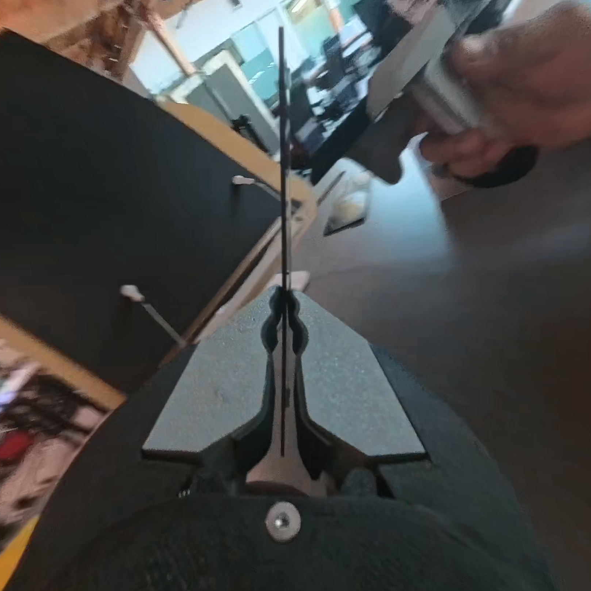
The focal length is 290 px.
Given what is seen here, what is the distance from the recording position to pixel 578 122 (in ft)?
0.661

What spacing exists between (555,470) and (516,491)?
0.070ft

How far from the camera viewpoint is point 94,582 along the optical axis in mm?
39

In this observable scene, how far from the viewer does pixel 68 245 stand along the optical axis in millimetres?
274

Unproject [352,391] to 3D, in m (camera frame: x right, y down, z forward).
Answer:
(0.015, 0.026, 0.078)

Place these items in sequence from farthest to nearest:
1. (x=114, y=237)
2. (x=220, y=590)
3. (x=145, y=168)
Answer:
(x=145, y=168) > (x=114, y=237) > (x=220, y=590)

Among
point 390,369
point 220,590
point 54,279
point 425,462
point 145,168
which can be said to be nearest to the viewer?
point 220,590

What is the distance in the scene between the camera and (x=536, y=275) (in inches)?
8.96

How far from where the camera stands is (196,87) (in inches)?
31.82

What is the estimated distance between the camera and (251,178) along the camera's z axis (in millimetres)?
374

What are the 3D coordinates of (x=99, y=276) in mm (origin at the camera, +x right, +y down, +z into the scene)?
(-184, -16, 270)

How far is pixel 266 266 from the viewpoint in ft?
1.010

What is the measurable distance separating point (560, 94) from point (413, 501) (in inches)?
9.84

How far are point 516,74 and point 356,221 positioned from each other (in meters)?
0.282

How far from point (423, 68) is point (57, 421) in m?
2.777

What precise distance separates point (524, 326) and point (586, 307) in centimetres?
3.4

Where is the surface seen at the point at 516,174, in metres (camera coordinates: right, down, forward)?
(0.165, -0.089, 0.235)

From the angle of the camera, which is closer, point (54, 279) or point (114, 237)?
point (54, 279)

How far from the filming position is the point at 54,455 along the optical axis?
94.47 inches

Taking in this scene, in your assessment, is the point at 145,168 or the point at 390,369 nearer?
the point at 390,369

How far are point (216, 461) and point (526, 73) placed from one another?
255 millimetres

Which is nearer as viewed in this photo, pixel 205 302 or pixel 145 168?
pixel 205 302

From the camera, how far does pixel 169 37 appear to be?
16.511 ft
